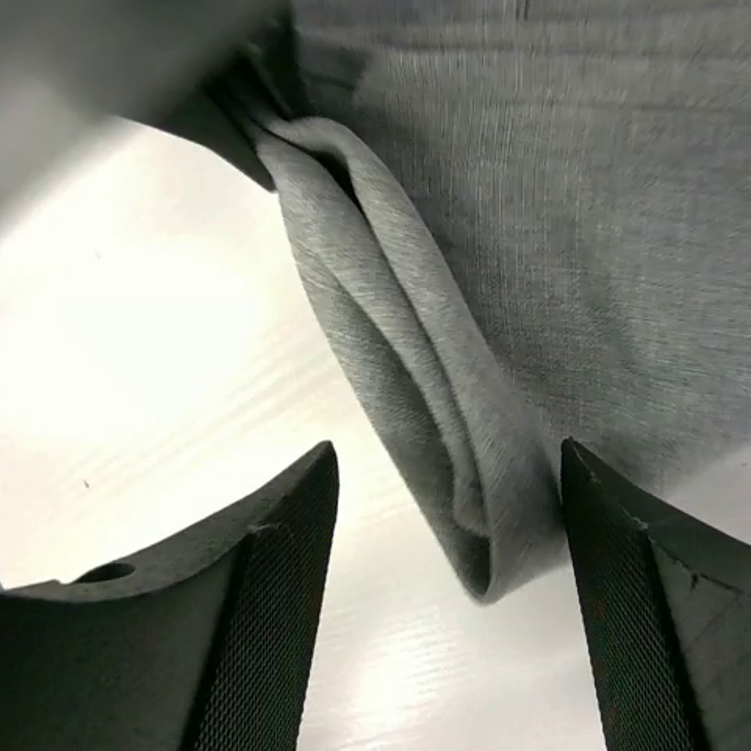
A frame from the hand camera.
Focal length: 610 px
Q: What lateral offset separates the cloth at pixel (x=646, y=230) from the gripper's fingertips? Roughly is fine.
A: right 5 cm
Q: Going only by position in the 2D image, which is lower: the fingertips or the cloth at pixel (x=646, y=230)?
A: the fingertips
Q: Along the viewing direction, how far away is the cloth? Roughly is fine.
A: 15 cm
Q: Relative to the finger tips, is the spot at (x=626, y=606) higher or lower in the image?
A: lower
